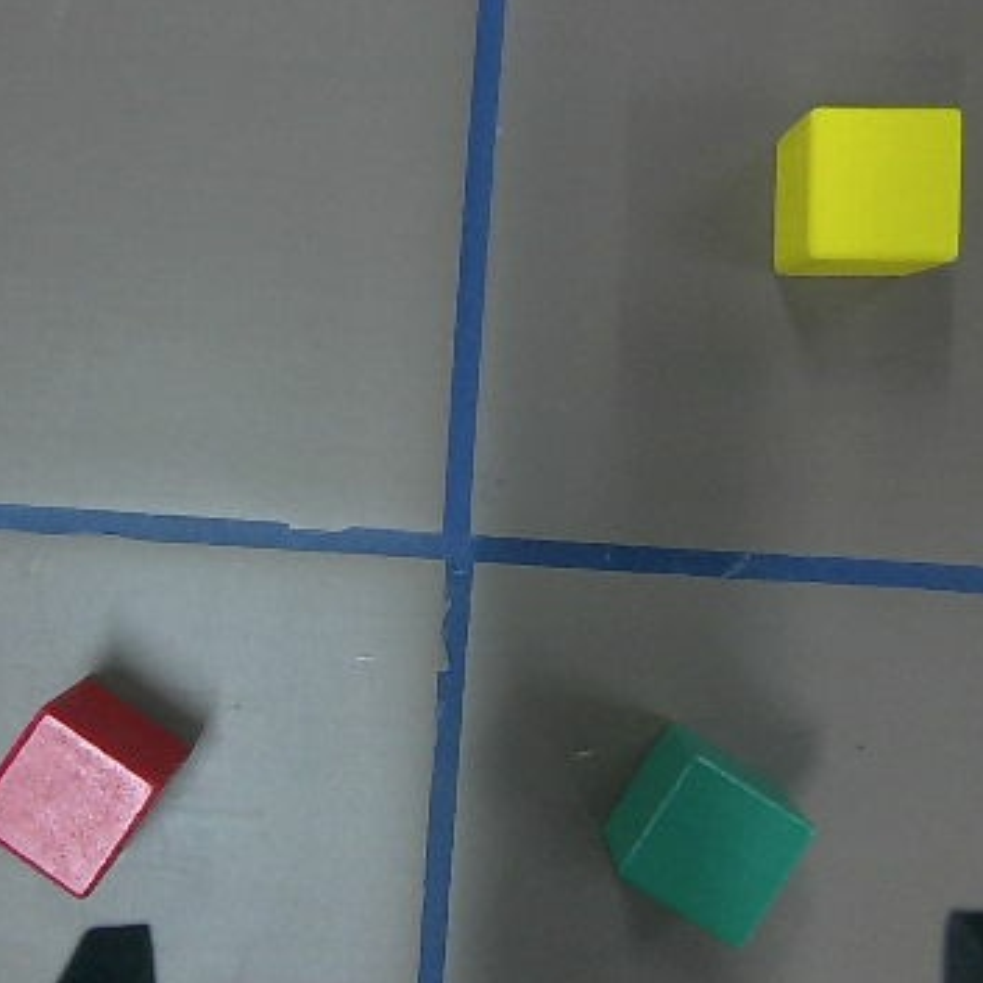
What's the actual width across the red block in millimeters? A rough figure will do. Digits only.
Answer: 49
